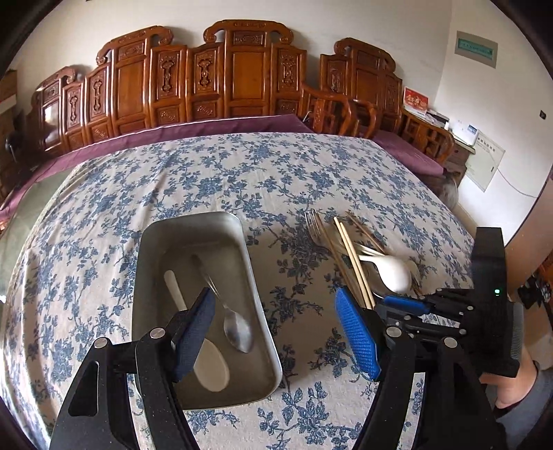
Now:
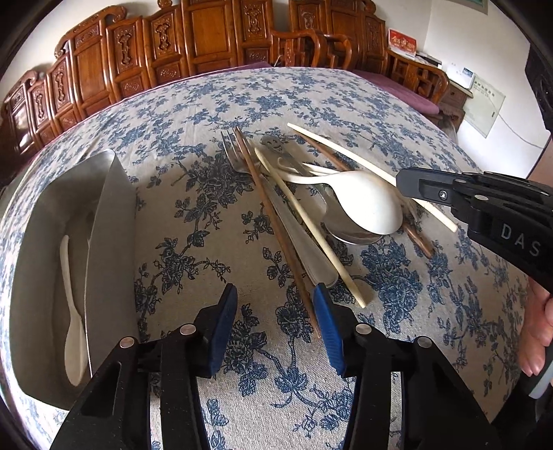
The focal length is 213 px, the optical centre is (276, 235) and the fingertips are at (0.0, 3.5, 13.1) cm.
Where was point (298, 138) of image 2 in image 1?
[348, 219]
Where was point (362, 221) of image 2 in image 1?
[391, 287]
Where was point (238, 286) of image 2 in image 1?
[328, 318]
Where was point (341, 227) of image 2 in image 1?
[378, 290]
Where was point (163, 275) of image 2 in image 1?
[280, 311]
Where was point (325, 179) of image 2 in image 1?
[373, 258]
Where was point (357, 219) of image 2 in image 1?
[389, 286]
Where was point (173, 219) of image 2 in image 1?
[278, 274]
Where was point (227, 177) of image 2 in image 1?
[309, 247]
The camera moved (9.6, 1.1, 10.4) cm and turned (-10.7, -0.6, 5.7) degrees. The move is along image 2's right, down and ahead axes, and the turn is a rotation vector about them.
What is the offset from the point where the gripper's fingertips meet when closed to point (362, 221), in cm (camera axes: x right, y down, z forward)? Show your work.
Match in image 1: (391, 287)
Lens distortion: too large to triangulate
Depth by eye ≈ 13.9 cm
Right of the camera ≈ 6.0 cm
Down from the camera ≈ -1.0 cm
Offset = (right, down, depth) − fingertips = (6.0, -1.0, 13.9) − (0.0, 3.5, 13.1) = (6.0, -4.5, 0.8) cm
Is that point where the fingertips would close? no
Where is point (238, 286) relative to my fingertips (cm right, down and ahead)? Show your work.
Match in image 1: (328, 318)
Lens distortion: too large to triangulate
Depth by eye ≈ 13.6 cm
Right of the camera = (x − centre x) × depth / focal length = (238 − 276) × 13.6 / 213 = -2.4 cm
Down from the camera = (y − centre y) × depth / focal length = (286 − 235) × 13.6 / 213 = 3.3 cm
Offset = (right, down, depth) − fingertips = (-2.4, 3.3, 13.6) − (0.0, 3.5, 13.1) = (-2.4, -0.2, 0.5) cm
Is that point where the fingertips would close? maybe
